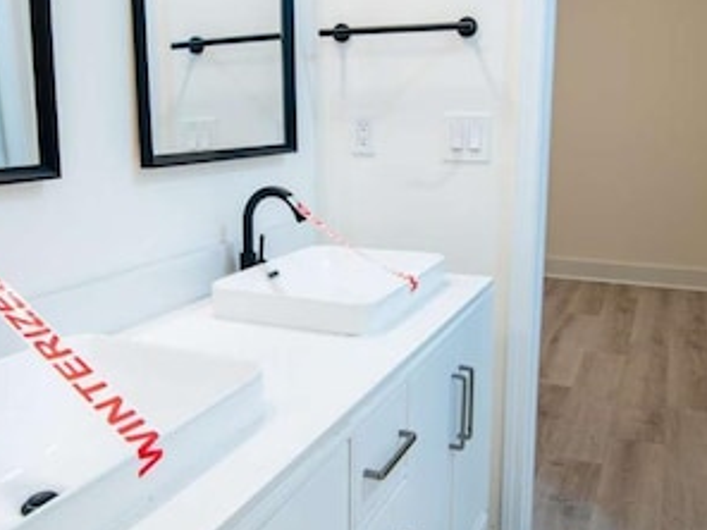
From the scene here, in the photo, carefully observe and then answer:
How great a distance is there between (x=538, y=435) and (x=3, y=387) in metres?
2.25

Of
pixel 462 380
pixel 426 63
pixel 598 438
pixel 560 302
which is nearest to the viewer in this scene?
pixel 462 380

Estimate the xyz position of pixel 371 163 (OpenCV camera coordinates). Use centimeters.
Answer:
(5, -29, 211)

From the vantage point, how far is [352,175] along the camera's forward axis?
2131mm

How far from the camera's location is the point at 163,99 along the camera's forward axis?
58.8 inches

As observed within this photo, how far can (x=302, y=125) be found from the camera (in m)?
2.04

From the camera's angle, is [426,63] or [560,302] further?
[560,302]

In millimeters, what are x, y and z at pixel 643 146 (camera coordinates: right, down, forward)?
(1819, -755, 4790)

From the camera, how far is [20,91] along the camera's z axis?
1.17 meters

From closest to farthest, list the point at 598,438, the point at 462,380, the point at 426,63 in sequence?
the point at 462,380, the point at 426,63, the point at 598,438

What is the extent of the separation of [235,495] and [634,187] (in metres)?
4.55

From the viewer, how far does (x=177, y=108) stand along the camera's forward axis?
1.54 m

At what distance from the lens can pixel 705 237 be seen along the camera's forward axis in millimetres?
4772

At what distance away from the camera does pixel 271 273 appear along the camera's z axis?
5.44 ft

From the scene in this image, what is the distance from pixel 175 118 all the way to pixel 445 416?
0.84 metres

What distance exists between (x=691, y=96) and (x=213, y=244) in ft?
12.7

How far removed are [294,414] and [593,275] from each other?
4.42m

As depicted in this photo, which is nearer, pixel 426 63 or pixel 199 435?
pixel 199 435

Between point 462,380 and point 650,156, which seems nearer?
point 462,380

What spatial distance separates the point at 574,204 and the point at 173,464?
4.59 meters

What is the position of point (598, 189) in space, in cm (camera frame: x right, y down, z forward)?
(160, -50, 498)

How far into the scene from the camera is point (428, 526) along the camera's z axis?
4.98 feet

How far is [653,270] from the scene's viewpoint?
4.95 meters
